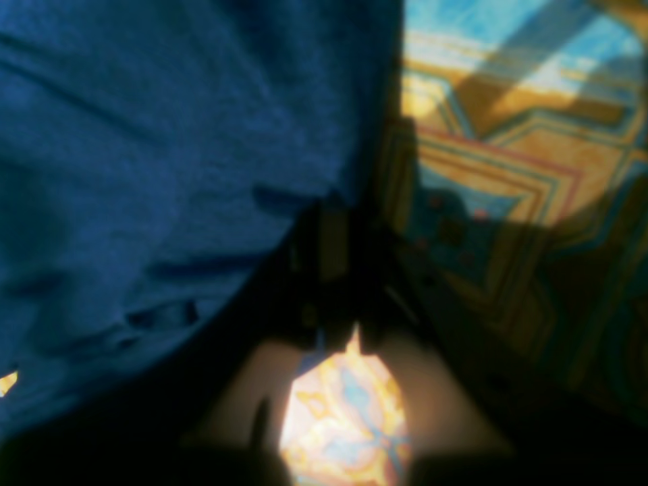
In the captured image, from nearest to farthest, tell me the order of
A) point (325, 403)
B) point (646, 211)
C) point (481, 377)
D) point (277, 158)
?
point (481, 377) < point (646, 211) < point (277, 158) < point (325, 403)

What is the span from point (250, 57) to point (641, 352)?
12.9cm

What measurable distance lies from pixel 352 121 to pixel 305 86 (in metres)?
0.016

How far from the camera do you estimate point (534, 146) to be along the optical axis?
8.6cm

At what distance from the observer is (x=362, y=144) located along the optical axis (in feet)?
0.315

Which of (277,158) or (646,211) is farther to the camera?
(277,158)

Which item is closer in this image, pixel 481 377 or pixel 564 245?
pixel 481 377

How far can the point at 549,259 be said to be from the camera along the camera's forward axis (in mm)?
93

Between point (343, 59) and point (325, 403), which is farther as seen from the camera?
point (325, 403)

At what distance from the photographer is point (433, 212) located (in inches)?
4.05

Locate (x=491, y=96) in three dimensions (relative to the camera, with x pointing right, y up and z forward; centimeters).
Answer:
(4.1, 3.5, 8.7)

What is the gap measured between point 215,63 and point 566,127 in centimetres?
9.4

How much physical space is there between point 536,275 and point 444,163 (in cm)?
3.9

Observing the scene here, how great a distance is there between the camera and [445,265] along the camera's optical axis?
0.349ft

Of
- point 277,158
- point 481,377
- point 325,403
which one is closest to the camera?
point 481,377

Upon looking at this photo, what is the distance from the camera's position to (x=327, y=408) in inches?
5.87

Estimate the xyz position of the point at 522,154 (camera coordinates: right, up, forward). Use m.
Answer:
(0.049, 0.022, 0.088)

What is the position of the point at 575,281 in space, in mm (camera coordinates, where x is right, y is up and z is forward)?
(65, -10, 92)

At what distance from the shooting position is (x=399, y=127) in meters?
0.098

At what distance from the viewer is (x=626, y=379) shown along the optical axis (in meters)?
0.094

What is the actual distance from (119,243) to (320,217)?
0.097 m

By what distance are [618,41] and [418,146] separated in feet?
0.154

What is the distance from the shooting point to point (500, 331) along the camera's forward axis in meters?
0.106
